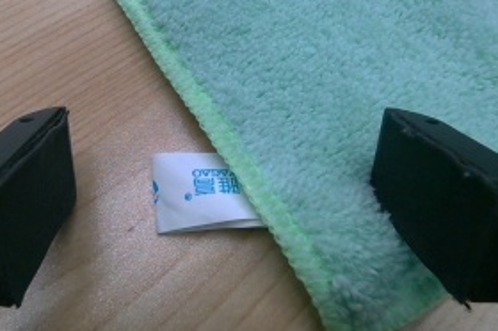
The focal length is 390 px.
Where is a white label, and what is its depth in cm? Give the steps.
Location: (200, 200)
Edges: (204, 153), (209, 228)
Apparent size = √((209 - 204)² + (228 - 153)²) = 75 px
Real size ≈ 1.8 cm
Depth = focal length · real size / apparent size = 390 · 1.8 / 75 = 9.4 cm
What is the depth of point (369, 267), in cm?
8.5
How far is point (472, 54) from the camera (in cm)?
11.3
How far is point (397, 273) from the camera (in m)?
0.08
